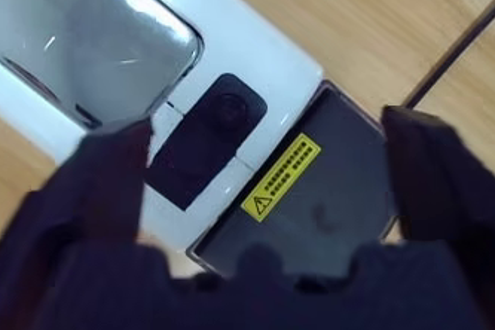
Q1. width of the black button more than 0.01 metres?
A1. Yes.

Q2. In screen terms, is the black button up or down from the yellow warning label?
A2. Up.

